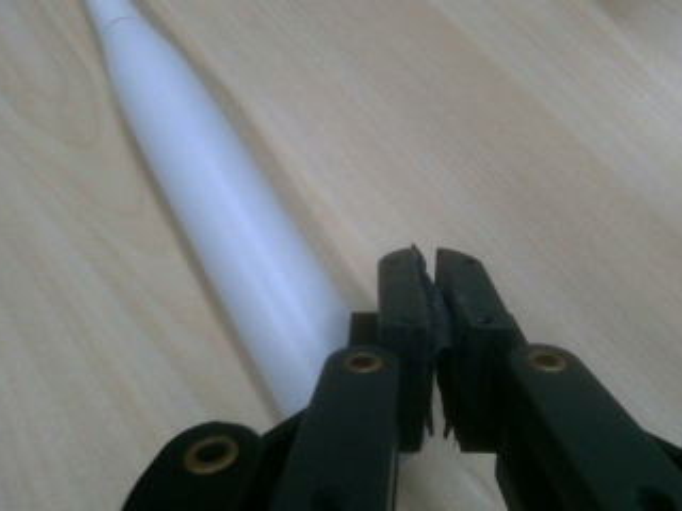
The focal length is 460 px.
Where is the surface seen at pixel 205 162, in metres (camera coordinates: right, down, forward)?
(-0.033, -0.023, 0.117)

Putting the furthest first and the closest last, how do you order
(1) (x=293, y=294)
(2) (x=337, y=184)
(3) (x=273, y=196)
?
(2) (x=337, y=184) > (3) (x=273, y=196) > (1) (x=293, y=294)

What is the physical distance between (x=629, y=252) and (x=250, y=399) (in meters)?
0.12

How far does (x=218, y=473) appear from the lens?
5.4 centimetres

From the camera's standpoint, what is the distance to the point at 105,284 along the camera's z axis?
0.450 feet

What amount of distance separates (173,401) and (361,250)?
0.07m

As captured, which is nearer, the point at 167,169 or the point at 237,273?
the point at 237,273

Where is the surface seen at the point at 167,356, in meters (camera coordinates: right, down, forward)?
(-0.046, 0.027, 0.129)

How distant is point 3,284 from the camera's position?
0.455ft

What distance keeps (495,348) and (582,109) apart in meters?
0.12

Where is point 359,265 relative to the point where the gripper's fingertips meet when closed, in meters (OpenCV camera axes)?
(-0.014, -0.004, 0.024)

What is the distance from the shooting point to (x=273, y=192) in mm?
134

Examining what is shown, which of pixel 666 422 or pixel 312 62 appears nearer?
pixel 666 422

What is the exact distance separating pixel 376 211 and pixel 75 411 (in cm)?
9.7

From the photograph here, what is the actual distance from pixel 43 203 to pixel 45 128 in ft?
0.09

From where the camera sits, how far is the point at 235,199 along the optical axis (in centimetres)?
11.1

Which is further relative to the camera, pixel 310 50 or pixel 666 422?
pixel 310 50

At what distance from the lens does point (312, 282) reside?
0.335 feet

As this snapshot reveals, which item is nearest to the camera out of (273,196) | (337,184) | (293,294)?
(293,294)

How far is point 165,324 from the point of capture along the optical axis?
0.13 metres

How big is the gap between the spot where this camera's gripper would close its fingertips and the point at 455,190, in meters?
0.04

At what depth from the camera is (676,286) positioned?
12.9 cm

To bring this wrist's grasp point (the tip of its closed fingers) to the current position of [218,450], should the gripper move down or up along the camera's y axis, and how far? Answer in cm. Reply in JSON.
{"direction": "down", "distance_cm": 1.8}

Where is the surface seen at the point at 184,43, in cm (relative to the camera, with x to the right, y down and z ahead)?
(-5.5, -7.5, 16.8)

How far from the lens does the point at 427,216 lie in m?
0.14

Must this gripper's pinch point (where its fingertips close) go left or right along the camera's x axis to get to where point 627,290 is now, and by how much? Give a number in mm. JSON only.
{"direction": "right", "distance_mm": 66}

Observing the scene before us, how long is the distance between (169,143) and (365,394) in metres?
0.09
